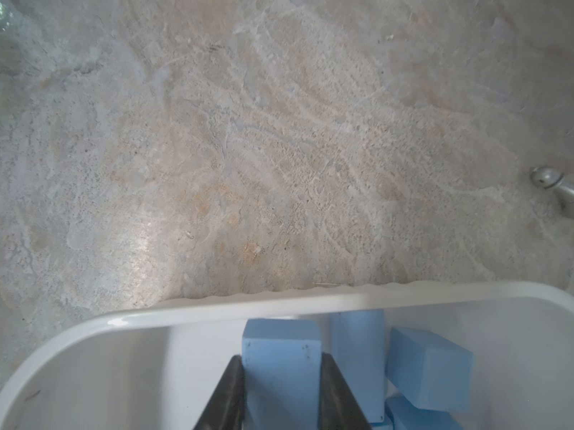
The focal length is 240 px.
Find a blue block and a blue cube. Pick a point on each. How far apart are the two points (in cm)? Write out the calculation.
Blue block: pixel (281, 344), depth ≈ 8.2 cm
Blue cube: pixel (357, 329), depth ≈ 13.5 cm
Offset across the image ≈ 4.6 cm
Depth offset = 13.5 - 8.2 = 5.3 cm
Straight-line distance = sqrt(offset across the image^2 + depth offset^2) = sqrt(4.6^2 + 5.3^2) = 7.0 cm
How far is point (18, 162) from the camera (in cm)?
14.8
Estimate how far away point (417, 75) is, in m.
0.173
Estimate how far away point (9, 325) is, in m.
0.145
